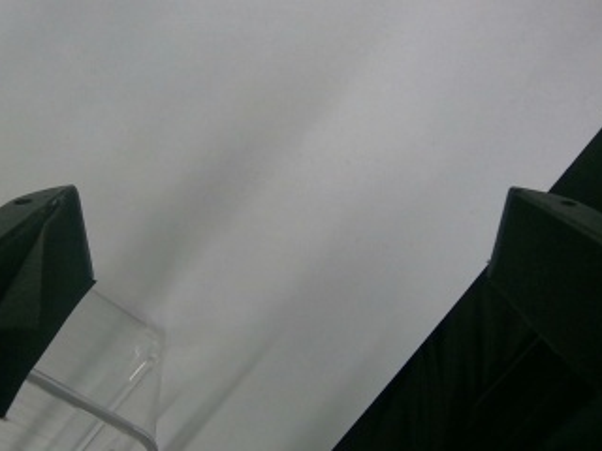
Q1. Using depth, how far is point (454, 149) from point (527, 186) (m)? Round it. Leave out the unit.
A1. 0.05

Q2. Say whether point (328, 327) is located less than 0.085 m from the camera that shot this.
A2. No

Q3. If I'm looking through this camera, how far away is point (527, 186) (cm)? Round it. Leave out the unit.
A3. 23

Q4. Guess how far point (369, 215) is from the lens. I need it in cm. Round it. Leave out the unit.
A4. 21

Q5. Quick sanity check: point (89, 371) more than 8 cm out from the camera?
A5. Yes

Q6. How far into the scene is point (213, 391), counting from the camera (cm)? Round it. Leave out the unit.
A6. 20

